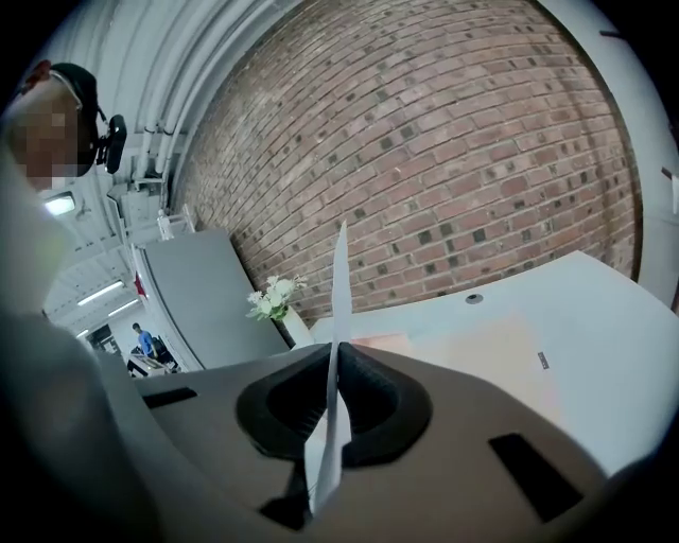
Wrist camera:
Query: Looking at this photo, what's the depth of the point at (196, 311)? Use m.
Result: 0.637 m
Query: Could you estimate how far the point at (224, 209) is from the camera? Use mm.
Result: 957 mm
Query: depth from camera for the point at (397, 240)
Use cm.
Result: 57.1 cm
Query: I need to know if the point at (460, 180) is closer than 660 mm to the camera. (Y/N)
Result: Y
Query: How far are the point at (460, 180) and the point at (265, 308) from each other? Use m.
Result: 0.769 m
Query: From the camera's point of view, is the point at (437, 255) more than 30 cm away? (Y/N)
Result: Y
